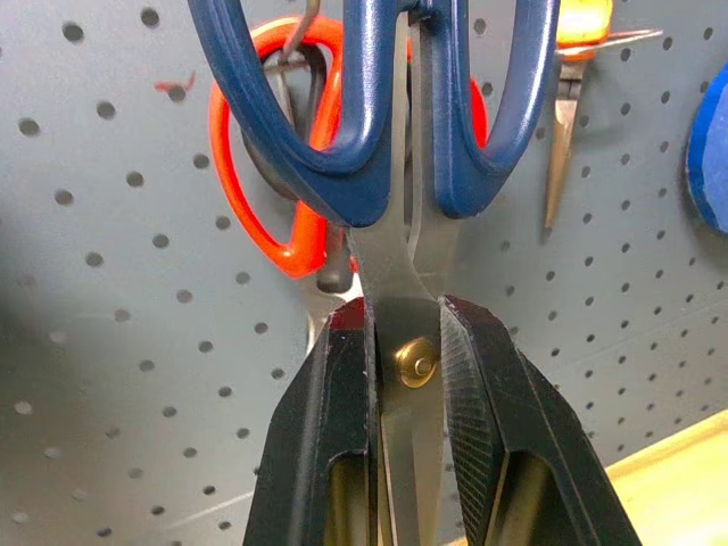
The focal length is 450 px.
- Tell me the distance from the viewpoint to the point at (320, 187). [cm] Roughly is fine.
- 7 centimetres
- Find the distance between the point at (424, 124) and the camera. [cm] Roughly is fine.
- 9 centimetres
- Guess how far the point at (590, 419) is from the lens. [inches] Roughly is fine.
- 13 inches
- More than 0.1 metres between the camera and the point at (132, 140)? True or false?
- true
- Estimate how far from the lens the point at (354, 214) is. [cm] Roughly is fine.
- 8 centimetres
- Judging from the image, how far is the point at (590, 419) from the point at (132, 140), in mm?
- 331 millimetres
